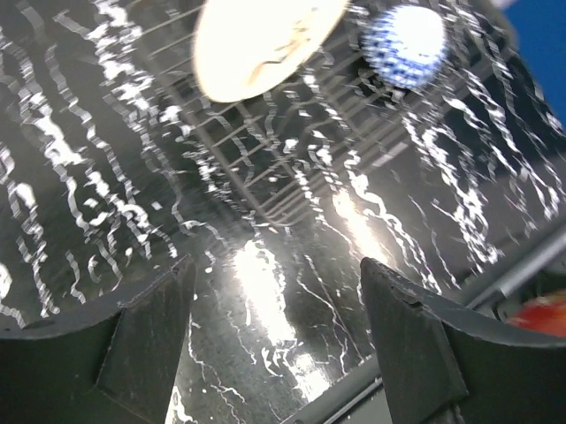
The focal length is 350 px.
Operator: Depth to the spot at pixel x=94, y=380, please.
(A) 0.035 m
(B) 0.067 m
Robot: B
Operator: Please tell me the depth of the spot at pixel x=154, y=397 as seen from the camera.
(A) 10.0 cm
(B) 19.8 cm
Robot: A
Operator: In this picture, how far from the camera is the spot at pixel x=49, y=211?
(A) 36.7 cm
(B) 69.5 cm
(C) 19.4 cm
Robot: A
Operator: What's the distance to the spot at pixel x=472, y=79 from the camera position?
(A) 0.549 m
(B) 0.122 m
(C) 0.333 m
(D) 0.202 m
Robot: A
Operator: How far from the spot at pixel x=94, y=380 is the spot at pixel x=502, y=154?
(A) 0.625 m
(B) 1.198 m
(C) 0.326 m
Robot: A
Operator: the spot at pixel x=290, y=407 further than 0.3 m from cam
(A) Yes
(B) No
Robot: A
